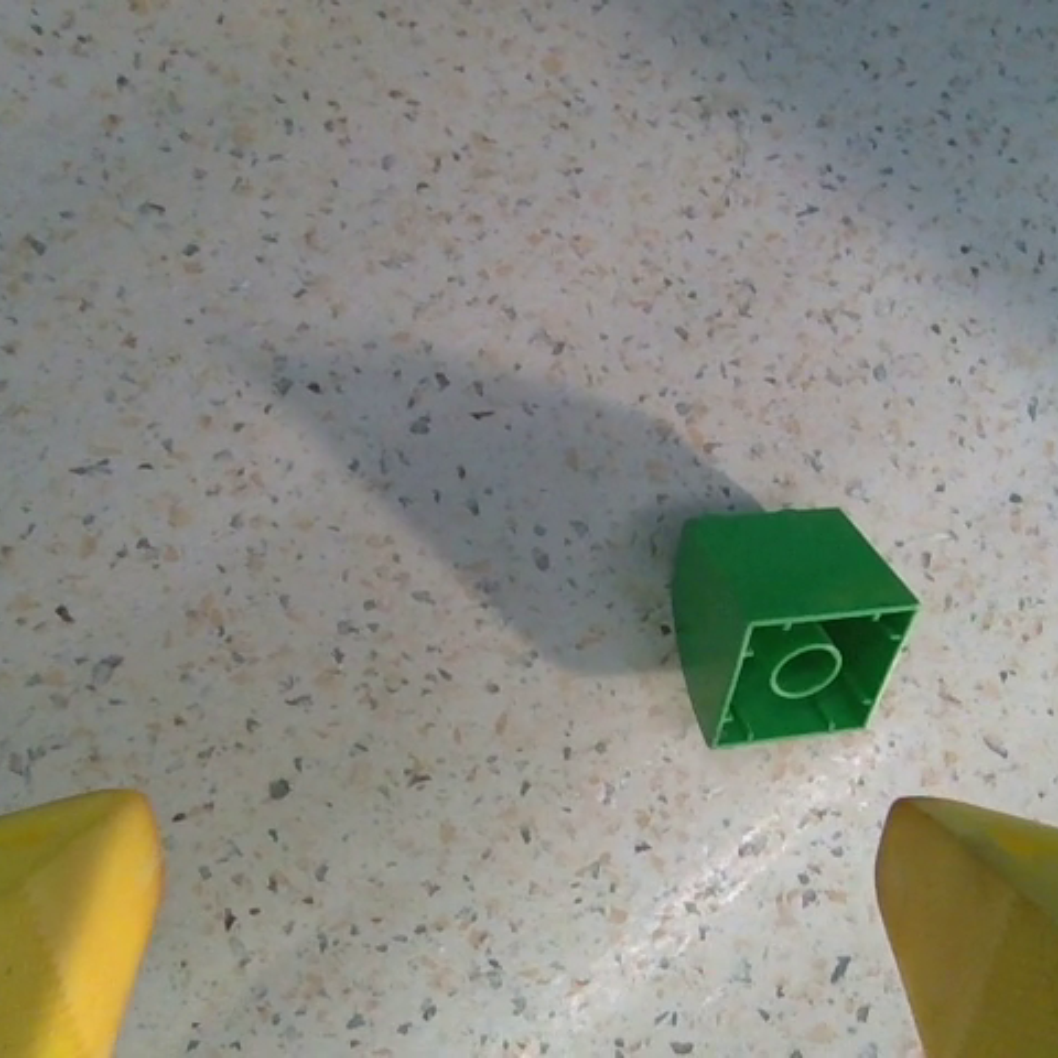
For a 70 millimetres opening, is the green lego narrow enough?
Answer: yes
